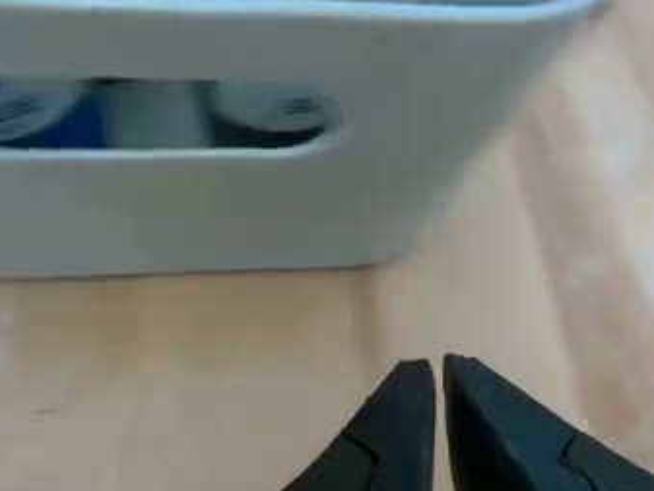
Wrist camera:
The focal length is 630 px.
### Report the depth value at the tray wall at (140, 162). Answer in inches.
4 in

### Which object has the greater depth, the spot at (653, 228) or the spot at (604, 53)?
the spot at (604, 53)

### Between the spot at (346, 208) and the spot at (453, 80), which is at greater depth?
the spot at (346, 208)

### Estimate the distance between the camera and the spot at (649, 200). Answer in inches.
6 in

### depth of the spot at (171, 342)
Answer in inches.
5 in

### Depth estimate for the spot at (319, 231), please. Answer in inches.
5 in

